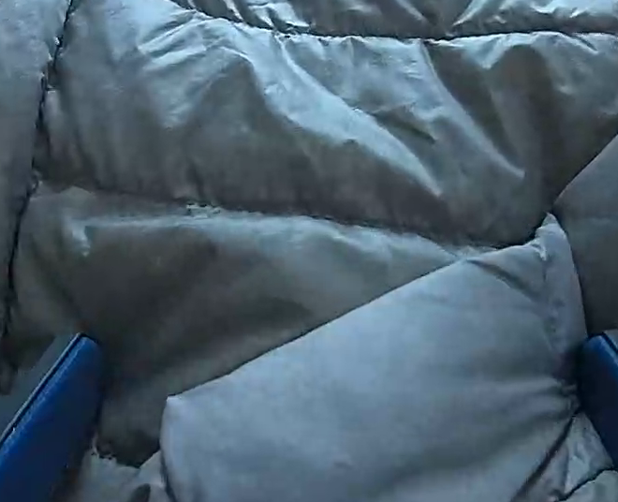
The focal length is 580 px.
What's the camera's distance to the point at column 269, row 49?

5.2 inches

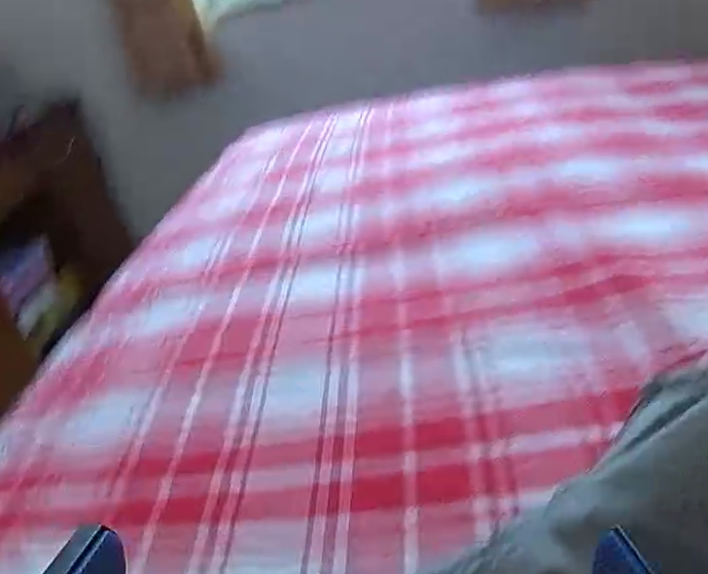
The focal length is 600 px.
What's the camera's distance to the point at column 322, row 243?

25.8 inches

